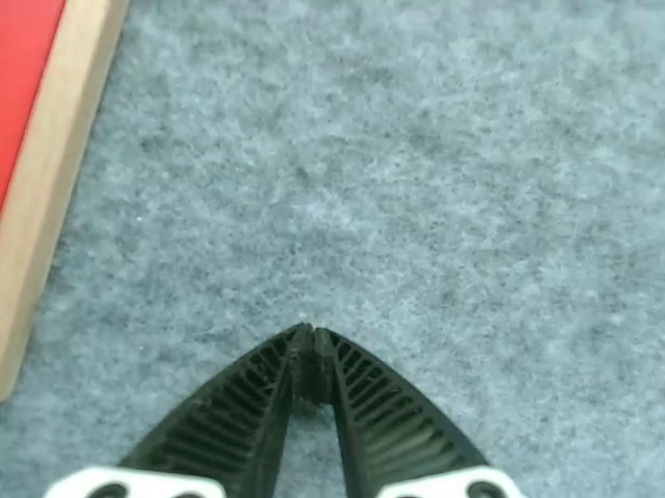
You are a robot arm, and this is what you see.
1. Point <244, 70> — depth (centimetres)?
approximately 12.1 cm
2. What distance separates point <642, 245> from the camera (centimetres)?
approximately 12.8 cm
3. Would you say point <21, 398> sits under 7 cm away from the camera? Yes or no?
no
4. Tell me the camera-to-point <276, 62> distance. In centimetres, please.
approximately 12.2 cm
